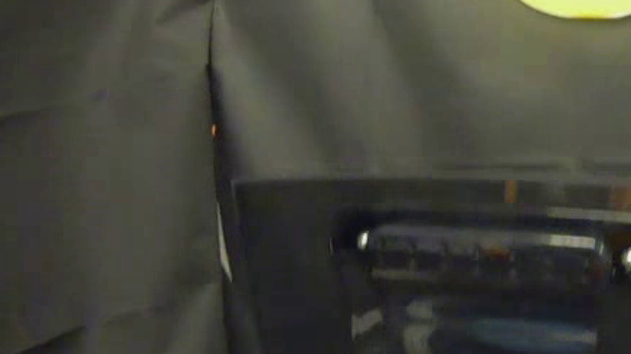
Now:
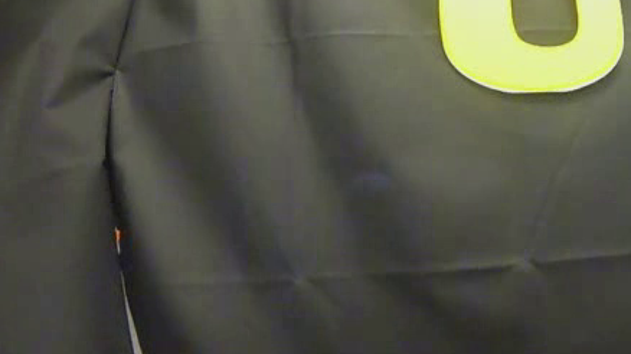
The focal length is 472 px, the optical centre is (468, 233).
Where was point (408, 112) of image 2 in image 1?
[474, 31]
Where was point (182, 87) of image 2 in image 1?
[276, 8]
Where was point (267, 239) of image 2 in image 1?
[347, 134]
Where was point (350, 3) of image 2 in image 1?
out of view
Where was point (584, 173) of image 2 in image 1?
[628, 88]
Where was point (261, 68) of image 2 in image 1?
out of view
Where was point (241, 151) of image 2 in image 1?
[328, 61]
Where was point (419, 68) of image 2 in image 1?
out of view
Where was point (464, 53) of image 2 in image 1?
out of view
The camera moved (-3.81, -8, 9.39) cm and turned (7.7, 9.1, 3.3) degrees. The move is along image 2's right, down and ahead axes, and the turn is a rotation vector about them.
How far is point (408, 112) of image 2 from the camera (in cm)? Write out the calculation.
In image 1: (474, 31)
Lens distortion: too large to triangulate
Depth ≈ 63.2 cm
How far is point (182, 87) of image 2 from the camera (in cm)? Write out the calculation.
In image 1: (276, 8)
Lens distortion: too large to triangulate
Depth ≈ 54.3 cm
